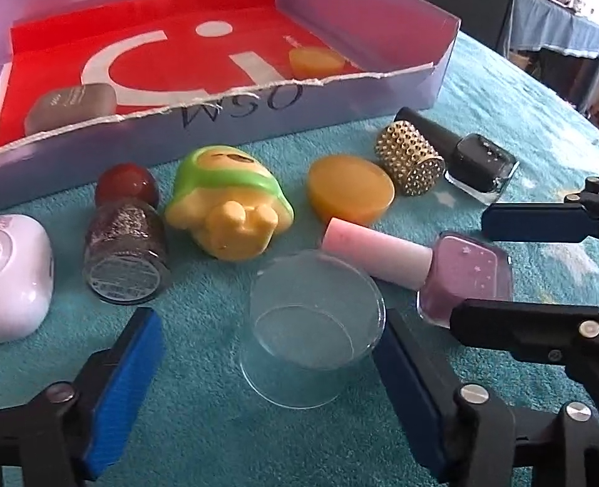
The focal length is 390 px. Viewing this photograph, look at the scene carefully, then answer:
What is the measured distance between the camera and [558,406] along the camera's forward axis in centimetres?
11.7

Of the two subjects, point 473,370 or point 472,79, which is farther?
point 472,79

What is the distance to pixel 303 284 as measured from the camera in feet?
0.343

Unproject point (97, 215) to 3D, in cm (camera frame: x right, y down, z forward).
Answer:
(-6.8, -0.9, 11.7)

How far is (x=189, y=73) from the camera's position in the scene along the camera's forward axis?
0.230 meters

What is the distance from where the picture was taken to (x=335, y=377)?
96mm

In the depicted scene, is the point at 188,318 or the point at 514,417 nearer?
the point at 514,417

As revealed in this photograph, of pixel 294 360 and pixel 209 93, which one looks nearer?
pixel 294 360

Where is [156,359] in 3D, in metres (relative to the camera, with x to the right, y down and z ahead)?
(-0.042, 0.035, 0.106)

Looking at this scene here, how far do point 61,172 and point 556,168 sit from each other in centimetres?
29.3

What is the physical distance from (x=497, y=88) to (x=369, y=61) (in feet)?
0.417

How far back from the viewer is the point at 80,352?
10.8 cm

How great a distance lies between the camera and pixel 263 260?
0.144 metres

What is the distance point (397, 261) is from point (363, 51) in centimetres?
22.1

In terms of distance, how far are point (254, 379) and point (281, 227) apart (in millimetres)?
56

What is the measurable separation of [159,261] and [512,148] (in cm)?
23.3

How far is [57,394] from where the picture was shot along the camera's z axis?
66 millimetres

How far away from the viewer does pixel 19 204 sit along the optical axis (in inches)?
5.50

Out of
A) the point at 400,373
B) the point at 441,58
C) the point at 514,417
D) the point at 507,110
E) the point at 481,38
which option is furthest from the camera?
the point at 481,38

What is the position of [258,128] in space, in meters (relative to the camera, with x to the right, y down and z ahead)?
(-0.019, -0.055, 0.179)

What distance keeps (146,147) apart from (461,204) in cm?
15.2

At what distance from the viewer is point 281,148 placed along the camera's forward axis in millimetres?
189

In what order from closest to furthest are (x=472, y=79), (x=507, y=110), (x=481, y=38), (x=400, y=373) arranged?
(x=400, y=373) → (x=507, y=110) → (x=472, y=79) → (x=481, y=38)
